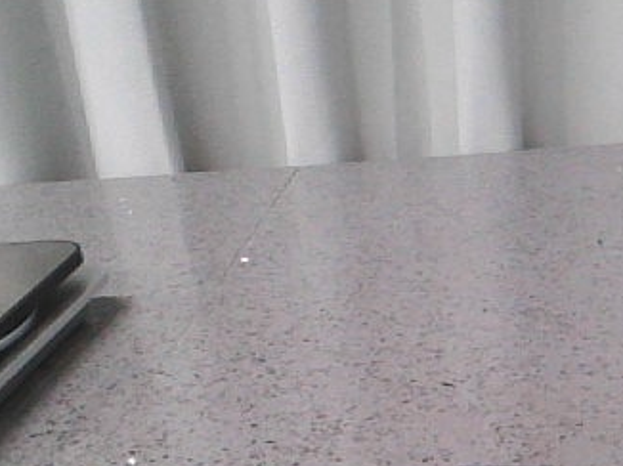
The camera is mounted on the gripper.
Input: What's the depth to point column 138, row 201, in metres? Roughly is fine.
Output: Roughly 0.66 m
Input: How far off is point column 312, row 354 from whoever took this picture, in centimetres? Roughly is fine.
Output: Roughly 40 cm
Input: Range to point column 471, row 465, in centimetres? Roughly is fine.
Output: Roughly 31 cm
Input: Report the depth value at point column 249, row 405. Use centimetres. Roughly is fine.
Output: Roughly 37 cm
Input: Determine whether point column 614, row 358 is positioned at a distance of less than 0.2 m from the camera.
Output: No
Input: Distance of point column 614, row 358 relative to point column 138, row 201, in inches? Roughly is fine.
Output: Roughly 15 in
